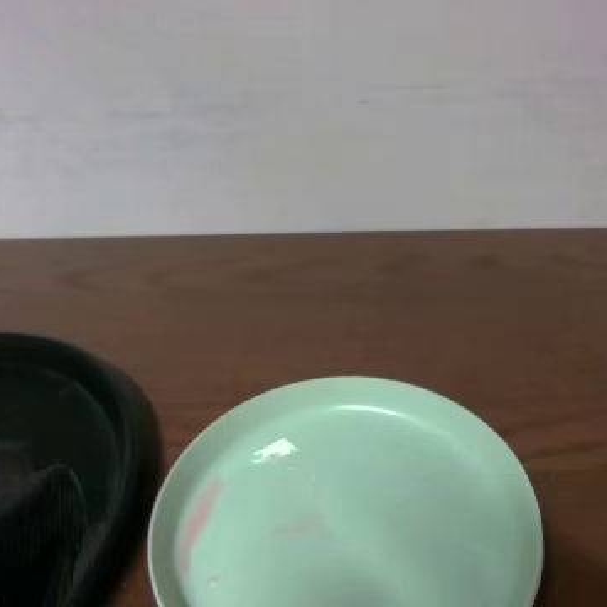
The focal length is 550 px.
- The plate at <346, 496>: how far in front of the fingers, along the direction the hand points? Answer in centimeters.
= 15.3
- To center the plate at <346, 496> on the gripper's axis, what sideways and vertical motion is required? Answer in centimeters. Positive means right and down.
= [0.4, 14.7]
